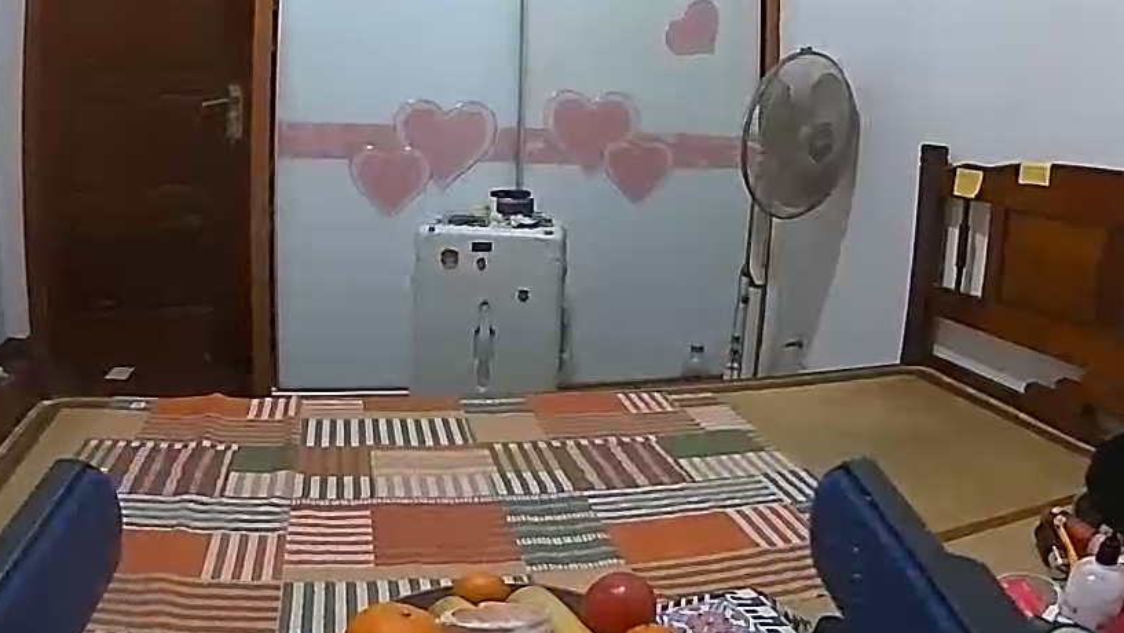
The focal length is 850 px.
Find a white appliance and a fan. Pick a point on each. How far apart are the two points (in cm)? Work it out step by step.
White appliance: at (484, 286), depth ≈ 204.5 cm
Fan: at (798, 131), depth ≈ 197.0 cm
Difference in the image plane ≈ 86.2 cm
Depth difference = 204.5 - 197.0 = 7.5 cm
Straight-line distance = sqrt(difference in the image plane^2 + depth difference^2) = sqrt(86.2^2 + 7.5^2) = 86.5 cm
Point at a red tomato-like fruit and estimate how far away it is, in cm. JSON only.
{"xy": [615, 603], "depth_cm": 47.1}
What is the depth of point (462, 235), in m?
2.04
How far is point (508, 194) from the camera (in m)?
2.19
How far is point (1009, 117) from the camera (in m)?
1.51
